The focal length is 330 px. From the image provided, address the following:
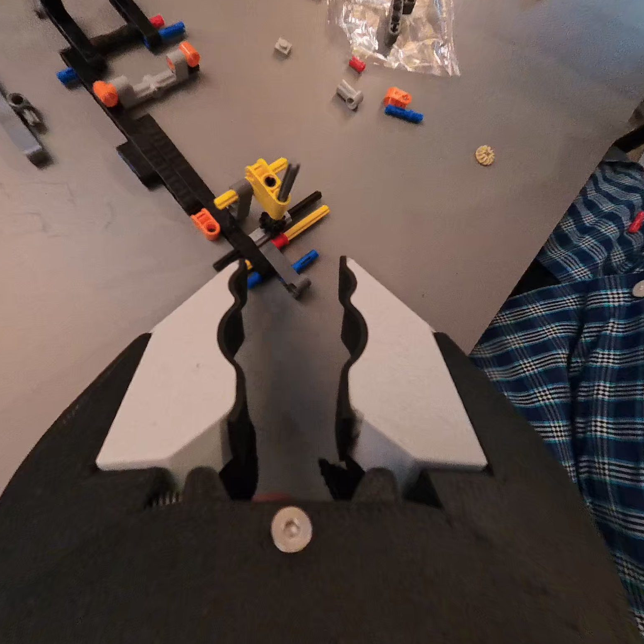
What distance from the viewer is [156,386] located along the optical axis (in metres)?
0.075

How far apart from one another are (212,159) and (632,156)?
186.6 cm

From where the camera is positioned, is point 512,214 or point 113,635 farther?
point 512,214

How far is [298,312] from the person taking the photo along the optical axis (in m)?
0.172

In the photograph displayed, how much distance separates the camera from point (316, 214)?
0.174 m

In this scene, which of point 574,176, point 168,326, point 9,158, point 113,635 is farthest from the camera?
point 574,176

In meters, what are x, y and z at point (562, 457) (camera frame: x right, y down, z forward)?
(0.128, 0.071, 0.199)

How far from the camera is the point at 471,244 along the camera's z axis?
0.210 m

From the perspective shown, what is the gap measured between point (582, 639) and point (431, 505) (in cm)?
2.1

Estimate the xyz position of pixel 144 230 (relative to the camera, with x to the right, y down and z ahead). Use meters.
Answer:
(-0.087, -0.045, 0.153)

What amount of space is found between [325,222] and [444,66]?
0.480ft

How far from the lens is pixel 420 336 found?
3.73 inches

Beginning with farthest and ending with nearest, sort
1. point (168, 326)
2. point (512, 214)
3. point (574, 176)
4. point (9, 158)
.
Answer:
1. point (574, 176)
2. point (512, 214)
3. point (9, 158)
4. point (168, 326)

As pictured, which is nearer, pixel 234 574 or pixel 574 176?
pixel 234 574

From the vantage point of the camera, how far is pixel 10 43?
142mm

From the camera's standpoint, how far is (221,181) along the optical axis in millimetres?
167

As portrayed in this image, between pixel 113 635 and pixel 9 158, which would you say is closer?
pixel 113 635

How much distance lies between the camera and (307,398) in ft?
0.551

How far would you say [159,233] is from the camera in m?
0.155

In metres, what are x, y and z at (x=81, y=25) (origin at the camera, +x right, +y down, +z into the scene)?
(-0.127, -0.157, 0.153)

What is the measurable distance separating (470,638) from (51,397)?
6.28 inches
